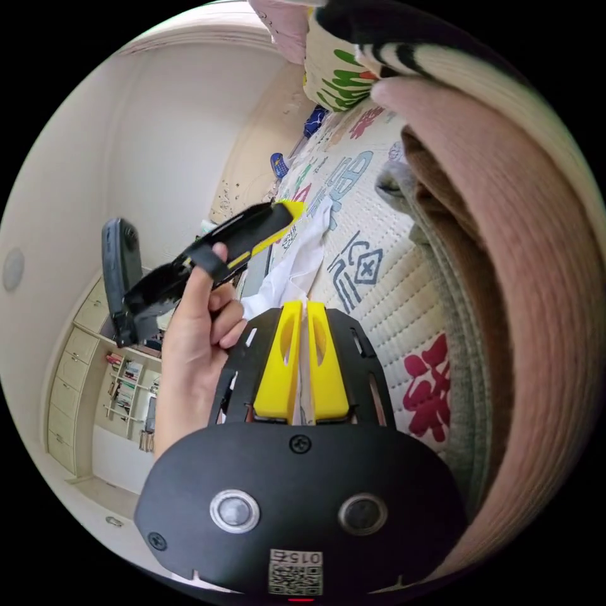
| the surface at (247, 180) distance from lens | 239 cm |
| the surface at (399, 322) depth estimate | 15 cm |
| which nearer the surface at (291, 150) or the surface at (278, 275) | the surface at (278, 275) |
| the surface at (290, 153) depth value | 205 cm |
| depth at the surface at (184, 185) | 234 cm |
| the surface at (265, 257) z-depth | 86 cm |
